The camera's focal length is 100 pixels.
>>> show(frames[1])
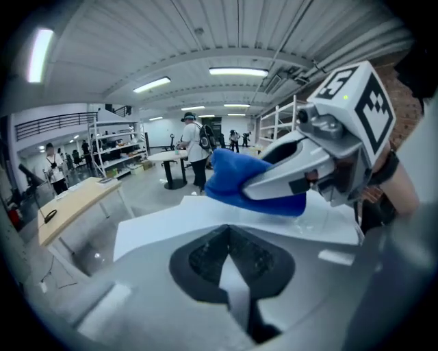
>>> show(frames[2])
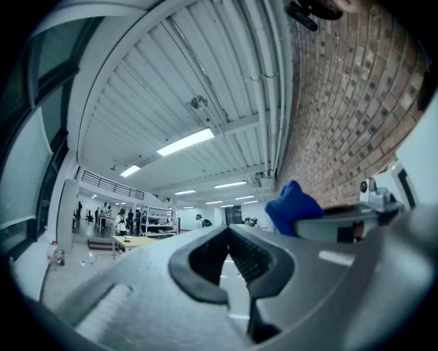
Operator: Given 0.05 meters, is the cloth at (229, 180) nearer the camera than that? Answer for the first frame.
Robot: no
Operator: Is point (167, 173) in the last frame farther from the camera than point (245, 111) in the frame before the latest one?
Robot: no
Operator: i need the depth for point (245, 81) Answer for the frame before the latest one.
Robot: around 2.58 meters
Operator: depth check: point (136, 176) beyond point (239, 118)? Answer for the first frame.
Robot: no
